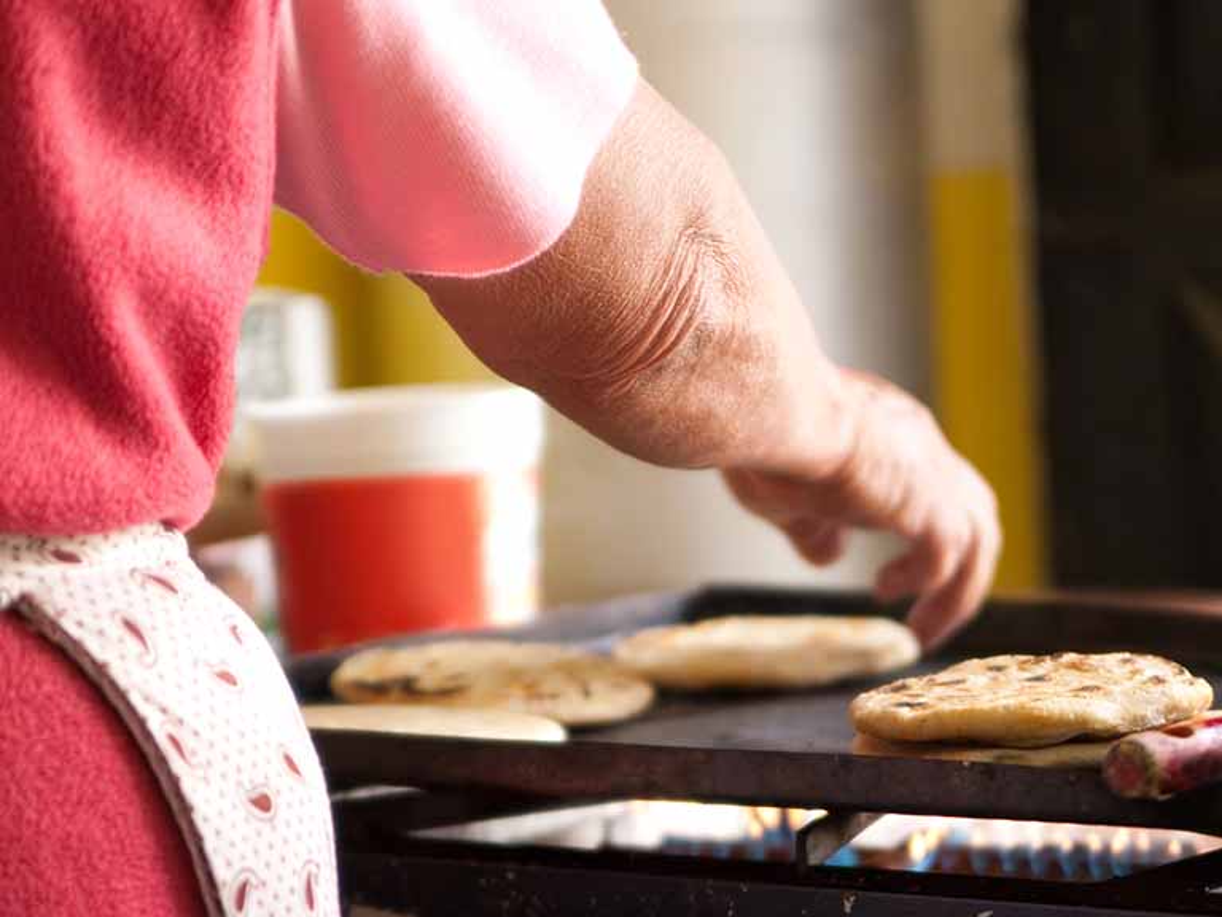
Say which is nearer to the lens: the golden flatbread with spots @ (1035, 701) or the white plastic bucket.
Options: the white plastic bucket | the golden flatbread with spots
the golden flatbread with spots
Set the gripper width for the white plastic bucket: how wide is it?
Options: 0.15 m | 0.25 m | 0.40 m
0.15 m
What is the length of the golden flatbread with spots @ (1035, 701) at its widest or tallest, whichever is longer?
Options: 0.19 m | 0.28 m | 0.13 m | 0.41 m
0.13 m
